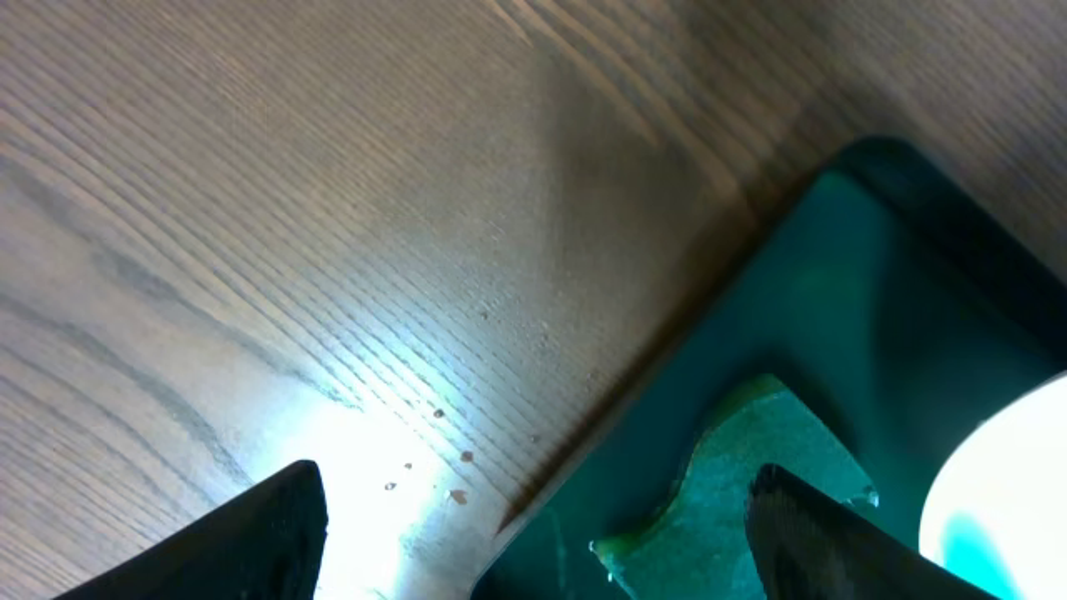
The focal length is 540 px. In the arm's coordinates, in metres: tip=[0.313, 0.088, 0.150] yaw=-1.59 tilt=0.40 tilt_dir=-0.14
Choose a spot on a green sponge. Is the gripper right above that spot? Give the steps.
Green sponge: pixel (679, 559)
Spot straight below the gripper: (520, 352)
Offset right in the image ≈ 0.070 m
Offset up in the image ≈ -0.088 m
Image right, in the arm's axes = (cos(yaw), sin(yaw)) = (cos(-1.59), sin(-1.59)) = (-0.019, -1.000)
Image up, in the arm's axes = (-sin(yaw), cos(yaw)) = (1.000, -0.019)
Move = offset right × image right + offset up × image up = 0.070 × (-0.019, -1.000) + (-0.088) × (1.000, -0.019) = (-0.089, -0.068) m
New position = tip + move = (0.313, 0.088) + (-0.089, -0.068) = (0.224, 0.020) m
Length of the move = √((-0.089)² + (-0.068)²) = 0.112 m
Lined up (within 0.02 m)? 0.112 ≥ 0.02, so no
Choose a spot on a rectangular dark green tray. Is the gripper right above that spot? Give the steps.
Rectangular dark green tray: pixel (891, 305)
Spot straight below the gripper: (520, 352)
Offset right in the image ≈ 0.178 m
Offset up in the image ≈ 0.022 m
Image right, in the arm's axes = (cos(yaw), sin(yaw)) = (cos(-1.59), sin(-1.59)) = (-0.019, -1.000)
Image up, in the arm's axes = (-sin(yaw), cos(yaw)) = (1.000, -0.019)
Move = offset right × image right + offset up × image up = 0.178 × (-0.019, -1.000) + 0.022 × (1.000, -0.019) = (0.019, -0.178) m
New position = tip + move = (0.313, 0.088) + (0.019, -0.178) = (0.332, -0.090) m
Length of the move = √(0.019² + (-0.178)²) = 0.179 m
Lined up (within 0.02 m)? 0.179 ≥ 0.02, so no
